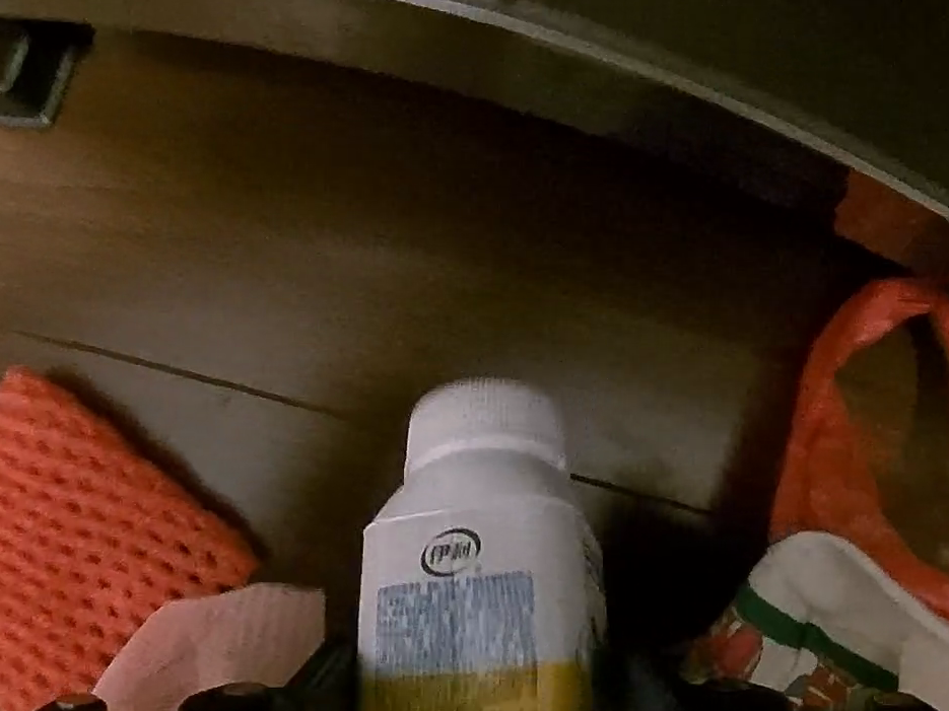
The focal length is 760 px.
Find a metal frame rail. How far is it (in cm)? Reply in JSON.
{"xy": [494, 9], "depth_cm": 9.6}
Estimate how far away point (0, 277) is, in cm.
18.7
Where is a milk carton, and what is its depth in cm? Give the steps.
Position in the image: (479, 638)
Edges: (357, 622), (606, 622)
Apparent span = 606 - 357 = 249 px
Physical span: about 4.7 cm
Depth = focal length * physical span / apparent span = 760 * 4.7 / 249 = 14.3 cm
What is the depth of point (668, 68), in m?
0.100
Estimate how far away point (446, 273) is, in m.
0.203
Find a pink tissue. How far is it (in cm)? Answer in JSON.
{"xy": [210, 638], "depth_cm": 17.5}
